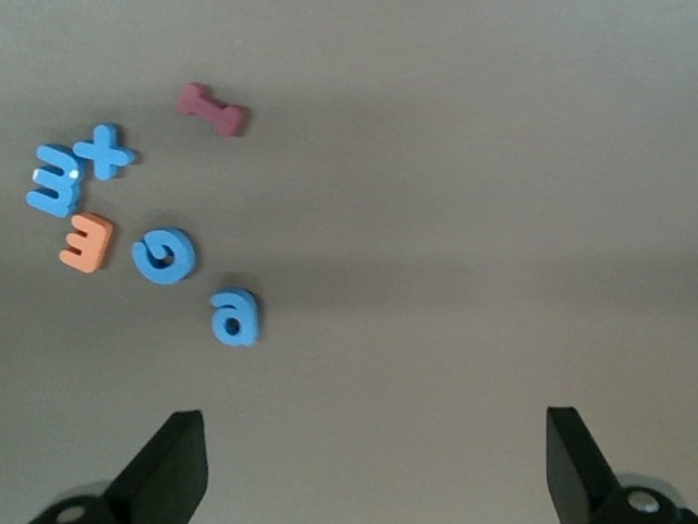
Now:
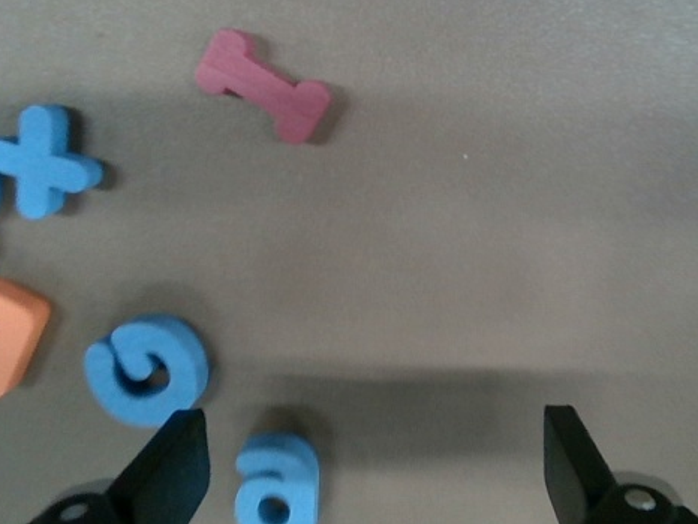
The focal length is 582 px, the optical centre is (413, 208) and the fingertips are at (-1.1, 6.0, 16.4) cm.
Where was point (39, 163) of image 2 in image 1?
[104, 153]
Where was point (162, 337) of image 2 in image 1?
[169, 237]
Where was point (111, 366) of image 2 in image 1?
[145, 252]
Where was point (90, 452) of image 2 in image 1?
[138, 300]
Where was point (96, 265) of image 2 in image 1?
[134, 202]
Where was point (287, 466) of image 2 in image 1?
[238, 302]
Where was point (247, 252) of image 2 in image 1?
[209, 192]
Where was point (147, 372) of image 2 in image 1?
[163, 255]
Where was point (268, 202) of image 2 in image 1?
[217, 167]
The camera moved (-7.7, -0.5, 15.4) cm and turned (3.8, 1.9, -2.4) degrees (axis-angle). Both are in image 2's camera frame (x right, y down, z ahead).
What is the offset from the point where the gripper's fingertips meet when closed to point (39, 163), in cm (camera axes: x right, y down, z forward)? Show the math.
Match in image 1: (104, 153)
Lens distortion: small
With the camera's turn undone = (104, 153) rotated by (-3.8, -1.9, 2.4) degrees = (82, 178)
Parallax in x = 82 - 39 = 43 px
Pixels from centre = 82 - 413 = -331 px
Depth = (focal length × move right - pixels from centre × move ahead) / parallax = (582 × (-7.7) - (-331) × 15.4) / 43 = (-4481.4 - (-5097.4)) / 43 = 616 / 43 = 14.3 cm
Right of the camera = (x - centre x) × depth / focal length = (39 - 413) × 14.3 / 582 = -9.2 cm
Down from the camera = (y - centre y) × depth / focal length = (163 - 208) × 14.3 / 582 = -1.1 cm
Offset = (right, down, depth) - fingertips = (-9.2, -1.1, 14.3) - (-1.1, 6.0, 16.4) = (-8.1, -7.1, -2.1) cm
If I closed now, would that point be between the fingertips? no
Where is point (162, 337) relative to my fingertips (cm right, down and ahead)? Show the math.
Match in image 1: (169, 237)
Lens distortion: small
With the camera's turn undone = (169, 237) rotated by (-3.8, -1.9, 2.4) degrees = (143, 266)
Parallax in y = 266 - 337 = -71 px
Pixels from centre = 266 - 208 = 58 px
Depth = (focal length × move down - pixels from centre × move ahead) / parallax = (582 × (-0.5) - 58 × 15.4) / (-71) = (-291 - 893.2) / (-71) = -1184.2 / (-71) = 16.7 cm
Right of the camera = (x - centre x) × depth / focal length = (162 - 413) × 16.7 / 582 = -7.2 cm
Down from the camera = (y - centre y) × depth / focal length = (337 - 208) × 16.7 / 582 = 3.7 cm
Offset = (right, down, depth) - fingertips = (-7.2, 3.7, 16.7) - (-1.1, 6.0, 16.4) = (-6.1, -2.3, 0.3) cm
If I closed now, would that point be between the fingertips? no
